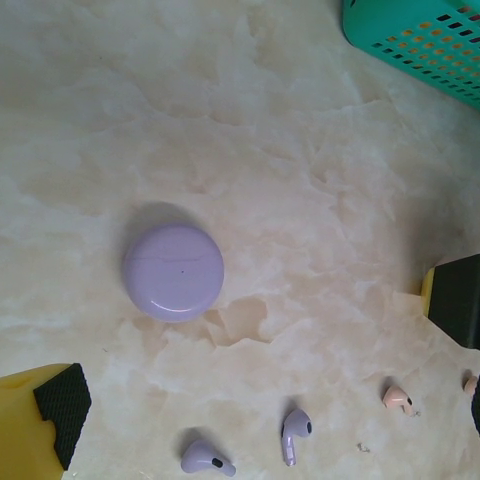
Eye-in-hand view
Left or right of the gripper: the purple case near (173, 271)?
left
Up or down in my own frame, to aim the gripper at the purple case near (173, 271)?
down
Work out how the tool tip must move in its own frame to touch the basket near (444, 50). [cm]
right by 11 cm / up by 7 cm / forward by 22 cm
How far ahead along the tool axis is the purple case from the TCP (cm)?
9 cm
